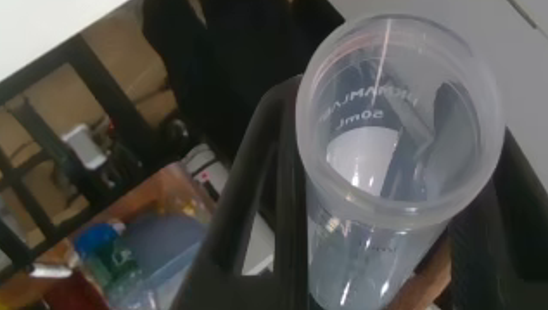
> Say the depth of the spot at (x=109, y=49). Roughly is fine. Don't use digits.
Fifty inches.
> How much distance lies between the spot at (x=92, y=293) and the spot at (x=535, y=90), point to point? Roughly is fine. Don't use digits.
Twenty-eight inches.
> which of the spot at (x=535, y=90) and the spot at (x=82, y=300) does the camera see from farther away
The spot at (x=82, y=300).
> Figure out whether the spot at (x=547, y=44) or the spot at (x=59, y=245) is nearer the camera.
The spot at (x=547, y=44).
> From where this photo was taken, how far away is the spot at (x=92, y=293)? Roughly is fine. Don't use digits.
Thirty-five inches.
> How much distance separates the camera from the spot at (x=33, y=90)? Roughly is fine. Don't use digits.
Thirty-six inches.
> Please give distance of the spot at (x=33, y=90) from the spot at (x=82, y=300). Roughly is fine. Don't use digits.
Thirteen inches.
